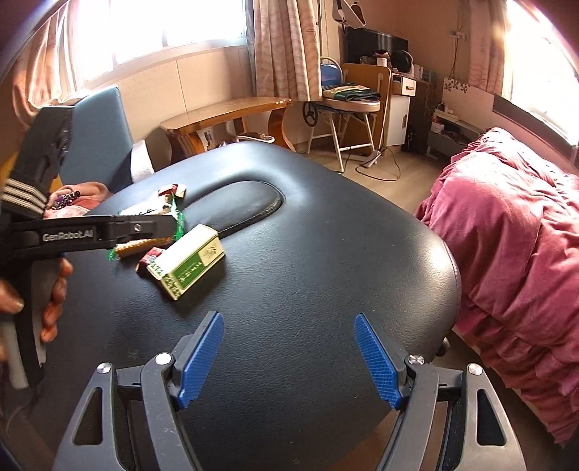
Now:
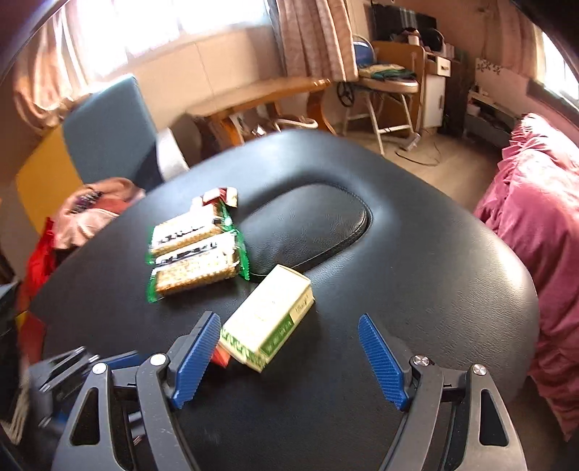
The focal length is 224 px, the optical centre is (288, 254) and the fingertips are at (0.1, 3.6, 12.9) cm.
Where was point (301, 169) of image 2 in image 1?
[240, 170]
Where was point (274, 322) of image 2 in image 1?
[186, 257]
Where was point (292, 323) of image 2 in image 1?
[203, 265]
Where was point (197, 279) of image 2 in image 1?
[142, 243]
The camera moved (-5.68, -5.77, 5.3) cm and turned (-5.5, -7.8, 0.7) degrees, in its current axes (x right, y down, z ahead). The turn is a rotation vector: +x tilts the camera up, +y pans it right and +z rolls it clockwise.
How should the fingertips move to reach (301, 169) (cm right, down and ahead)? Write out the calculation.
In image 1: (240, 170)
Lens distortion: too large to triangulate
Estimated depth ≈ 30.7 cm
Right of the camera ≈ 1.9 cm
Down from the camera ≈ -12.3 cm
From the fingertips = (right, down, depth) - fingertips = (1.9, -12.3, 30.7) - (0.1, 3.6, 12.9) = (1.8, -15.9, 17.8) cm
Would closing now pinch that exact spot? no
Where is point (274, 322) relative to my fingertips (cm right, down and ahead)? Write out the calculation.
In image 1: (186, 257)
Lens distortion: small
Without the rotation = (186, 257) rotated by (5.5, 7.8, -0.7) degrees = (221, 237)
Parallax in y = 237 - 322 = -85 px
Pixels from centre = 237 - 254 = -17 px
Depth = (focal length * move down - pixels from centre * move ahead) / parallax = (224 * (-5.77) - (-17) * 5.3) / (-85) = (-1292.48 - (-90.1)) / (-85) = -1202.38 / (-85) = 14.1 cm
Right of the camera = (x - centre x) * depth / focal length = (274 - 288) * 14.1 / 224 = -0.9 cm
Down from the camera = (y - centre y) * depth / focal length = (322 - 254) * 14.1 / 224 = 4.3 cm
From the fingertips = (right, down, depth) - fingertips = (-0.9, 4.3, 14.1) - (0.1, 3.6, 12.9) = (-1.0, 0.7, 1.2) cm
Would closing now pinch that exact spot? maybe
